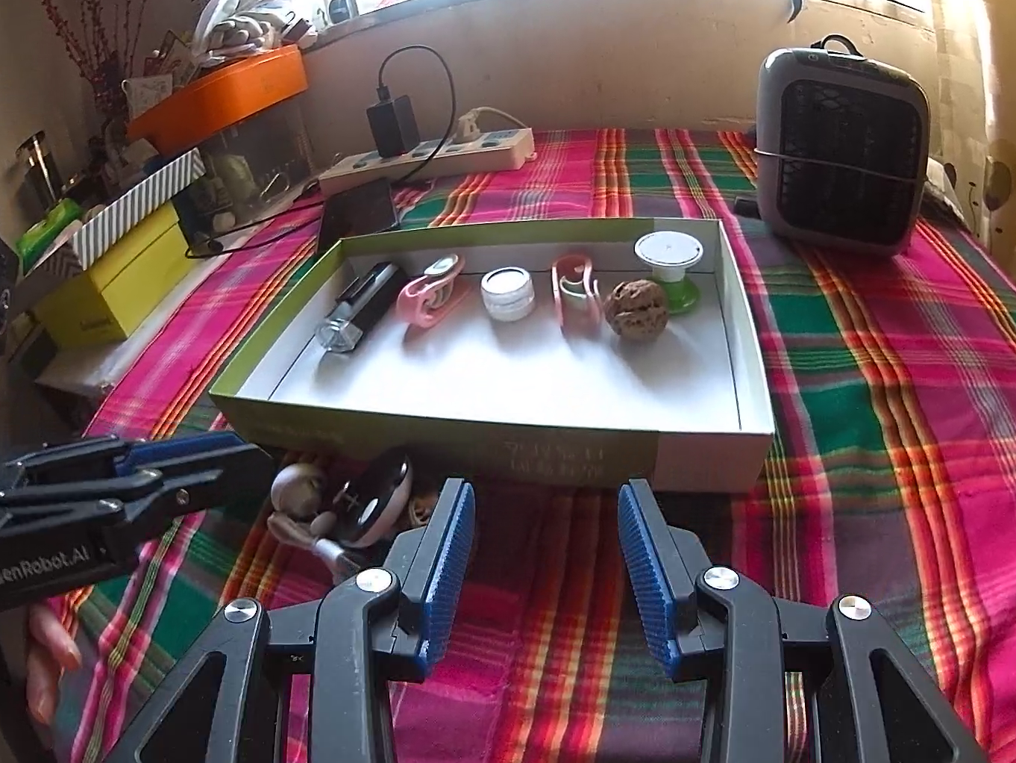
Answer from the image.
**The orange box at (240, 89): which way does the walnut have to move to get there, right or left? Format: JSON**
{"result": "left"}

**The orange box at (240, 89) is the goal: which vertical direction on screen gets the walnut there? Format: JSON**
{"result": "up"}

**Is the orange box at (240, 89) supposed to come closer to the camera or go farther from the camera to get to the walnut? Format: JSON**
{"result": "closer"}

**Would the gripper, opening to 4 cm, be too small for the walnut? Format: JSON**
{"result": false}

